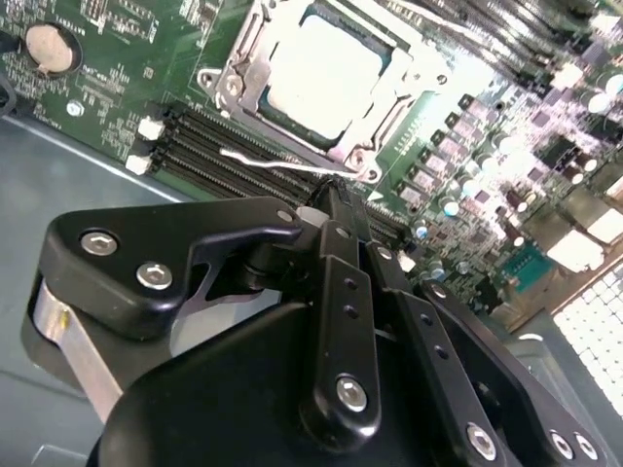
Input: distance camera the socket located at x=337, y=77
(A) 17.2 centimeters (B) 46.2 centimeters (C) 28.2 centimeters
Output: (A) 17.2 centimeters
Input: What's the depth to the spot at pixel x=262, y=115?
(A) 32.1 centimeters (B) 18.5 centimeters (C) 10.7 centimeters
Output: (B) 18.5 centimeters
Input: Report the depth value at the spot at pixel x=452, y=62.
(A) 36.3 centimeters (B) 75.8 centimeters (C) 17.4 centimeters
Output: (C) 17.4 centimeters
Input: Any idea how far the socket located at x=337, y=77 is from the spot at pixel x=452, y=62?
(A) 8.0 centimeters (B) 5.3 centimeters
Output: (B) 5.3 centimeters
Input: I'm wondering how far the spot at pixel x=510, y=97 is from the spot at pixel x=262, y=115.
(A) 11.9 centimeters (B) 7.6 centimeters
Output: (A) 11.9 centimeters
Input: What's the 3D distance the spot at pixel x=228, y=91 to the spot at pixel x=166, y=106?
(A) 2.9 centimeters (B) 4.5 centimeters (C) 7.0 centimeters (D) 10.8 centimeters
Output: (A) 2.9 centimeters
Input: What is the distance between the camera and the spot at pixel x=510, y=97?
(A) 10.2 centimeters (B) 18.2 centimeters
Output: (B) 18.2 centimeters
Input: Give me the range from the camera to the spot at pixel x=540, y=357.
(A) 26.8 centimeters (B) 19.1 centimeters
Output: (B) 19.1 centimeters
